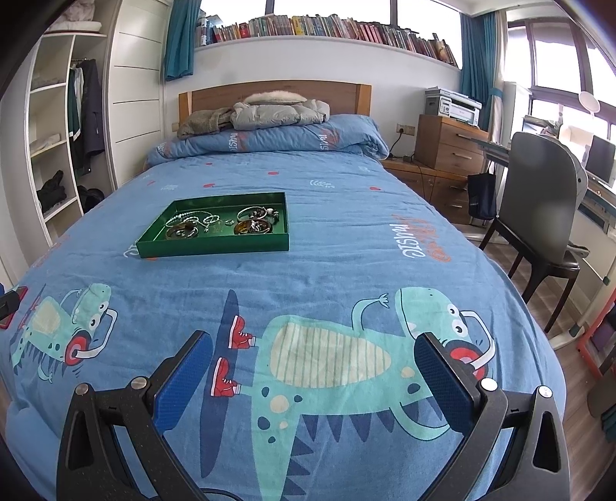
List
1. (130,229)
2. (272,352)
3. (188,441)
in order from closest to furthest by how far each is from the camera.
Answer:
1. (188,441)
2. (272,352)
3. (130,229)

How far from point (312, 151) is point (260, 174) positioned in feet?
1.979

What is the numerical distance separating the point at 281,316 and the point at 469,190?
178.6cm

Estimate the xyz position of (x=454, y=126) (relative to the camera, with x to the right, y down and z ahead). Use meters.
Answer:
(1.038, -1.006, 1.304)

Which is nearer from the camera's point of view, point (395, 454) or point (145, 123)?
point (395, 454)

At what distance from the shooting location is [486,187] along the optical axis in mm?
1299

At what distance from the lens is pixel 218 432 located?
0.173 m

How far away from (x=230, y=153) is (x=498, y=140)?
2105 mm

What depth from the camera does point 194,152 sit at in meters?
1.246

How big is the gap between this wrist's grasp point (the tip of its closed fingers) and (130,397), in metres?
0.100

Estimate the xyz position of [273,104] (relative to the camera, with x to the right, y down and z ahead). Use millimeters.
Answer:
(-256, -1009, 1254)

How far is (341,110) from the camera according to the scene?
1.562 m

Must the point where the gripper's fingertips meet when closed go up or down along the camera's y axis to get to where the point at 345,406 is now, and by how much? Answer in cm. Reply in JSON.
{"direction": "down", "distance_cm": 10.6}

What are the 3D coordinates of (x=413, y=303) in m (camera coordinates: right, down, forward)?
(0.142, 0.057, 0.316)

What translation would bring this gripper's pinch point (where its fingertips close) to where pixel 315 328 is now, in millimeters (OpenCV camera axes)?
(1, 44, 153)

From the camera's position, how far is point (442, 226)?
56.6cm

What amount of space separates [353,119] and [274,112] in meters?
0.533

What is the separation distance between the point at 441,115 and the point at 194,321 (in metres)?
1.958

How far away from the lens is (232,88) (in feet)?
4.657

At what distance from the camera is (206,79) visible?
4.505 ft

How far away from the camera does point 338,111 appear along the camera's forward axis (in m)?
1.567

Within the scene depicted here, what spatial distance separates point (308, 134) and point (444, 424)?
1451 mm

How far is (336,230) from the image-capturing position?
48.7cm

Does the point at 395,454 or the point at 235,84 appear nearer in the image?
the point at 395,454

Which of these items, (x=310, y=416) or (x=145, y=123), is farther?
(x=145, y=123)

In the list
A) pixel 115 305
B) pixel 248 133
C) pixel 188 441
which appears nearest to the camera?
pixel 188 441

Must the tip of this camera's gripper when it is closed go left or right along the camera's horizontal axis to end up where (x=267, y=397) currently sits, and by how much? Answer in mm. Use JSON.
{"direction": "left", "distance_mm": 48}
